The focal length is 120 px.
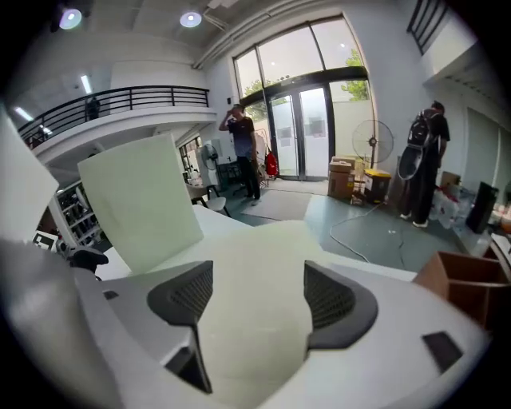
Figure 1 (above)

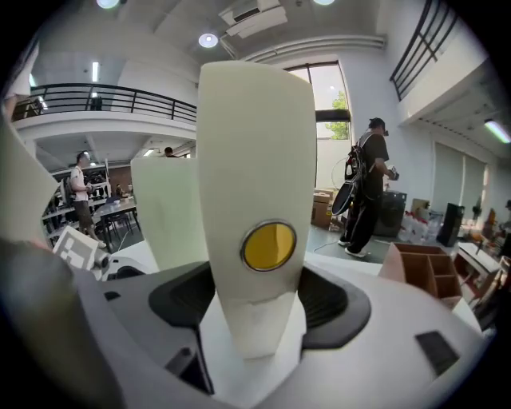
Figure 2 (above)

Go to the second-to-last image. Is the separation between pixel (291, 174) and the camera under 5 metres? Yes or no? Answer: Yes
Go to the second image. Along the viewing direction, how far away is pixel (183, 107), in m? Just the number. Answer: 3.12
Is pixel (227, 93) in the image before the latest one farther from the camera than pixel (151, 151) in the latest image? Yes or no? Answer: No
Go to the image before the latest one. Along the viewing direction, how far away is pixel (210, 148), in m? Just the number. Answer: 3.95
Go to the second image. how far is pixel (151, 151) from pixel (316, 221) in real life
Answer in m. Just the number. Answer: 6.10
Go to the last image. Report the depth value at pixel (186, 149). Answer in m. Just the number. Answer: 4.81
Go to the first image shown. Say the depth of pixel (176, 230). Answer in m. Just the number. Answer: 0.29
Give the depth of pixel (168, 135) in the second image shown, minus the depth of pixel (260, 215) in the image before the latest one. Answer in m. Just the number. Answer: 0.85
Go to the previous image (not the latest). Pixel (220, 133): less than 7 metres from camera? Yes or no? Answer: Yes
